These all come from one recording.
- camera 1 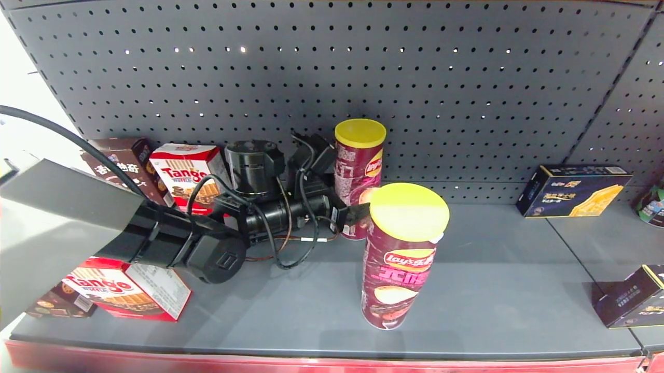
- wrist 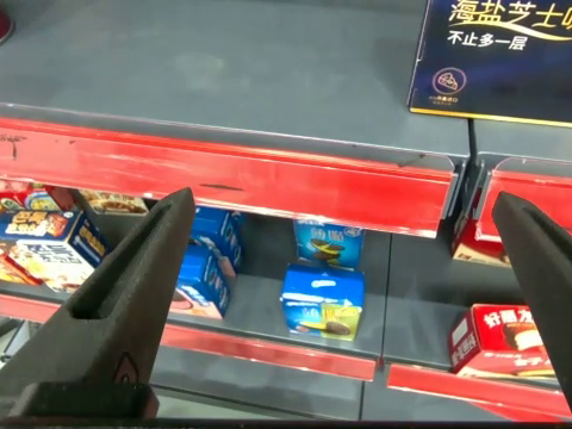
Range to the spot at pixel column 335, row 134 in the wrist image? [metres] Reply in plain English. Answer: The depth is 0.212 m.
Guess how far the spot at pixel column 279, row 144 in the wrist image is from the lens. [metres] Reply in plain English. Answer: I'd say 0.217 m.
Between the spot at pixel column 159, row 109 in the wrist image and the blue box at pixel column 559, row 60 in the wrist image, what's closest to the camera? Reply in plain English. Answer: The blue box at pixel column 559, row 60 in the wrist image is closer.
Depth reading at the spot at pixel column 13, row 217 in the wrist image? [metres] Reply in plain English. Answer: Roughly 0.550 m.
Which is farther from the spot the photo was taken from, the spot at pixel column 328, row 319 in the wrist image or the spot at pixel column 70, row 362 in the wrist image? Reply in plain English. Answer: The more distant is the spot at pixel column 328, row 319 in the wrist image.
